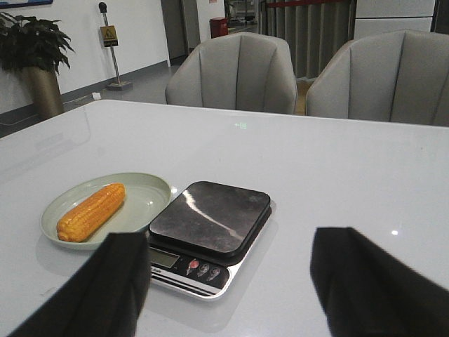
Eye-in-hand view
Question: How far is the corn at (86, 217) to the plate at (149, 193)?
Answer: 0.126 metres.

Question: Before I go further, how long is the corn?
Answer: 0.128 metres.

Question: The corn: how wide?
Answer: 0.043 metres.

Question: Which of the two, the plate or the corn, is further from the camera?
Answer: The plate.

